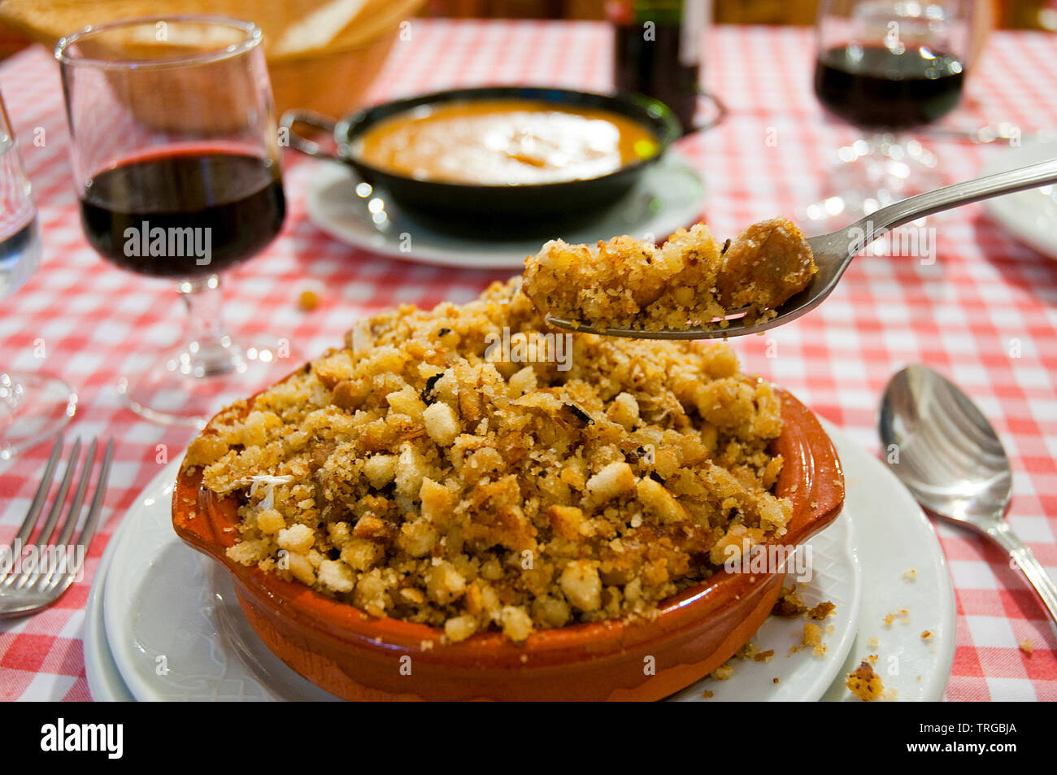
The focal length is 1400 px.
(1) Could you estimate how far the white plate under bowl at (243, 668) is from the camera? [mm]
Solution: 352mm
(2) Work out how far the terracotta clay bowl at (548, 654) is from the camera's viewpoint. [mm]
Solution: 322mm
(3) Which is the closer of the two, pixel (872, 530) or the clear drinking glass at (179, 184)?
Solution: pixel (872, 530)
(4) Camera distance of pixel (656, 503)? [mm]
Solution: 342mm
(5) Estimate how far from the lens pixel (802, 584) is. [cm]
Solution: 36.9cm
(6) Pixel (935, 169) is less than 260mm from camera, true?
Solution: no
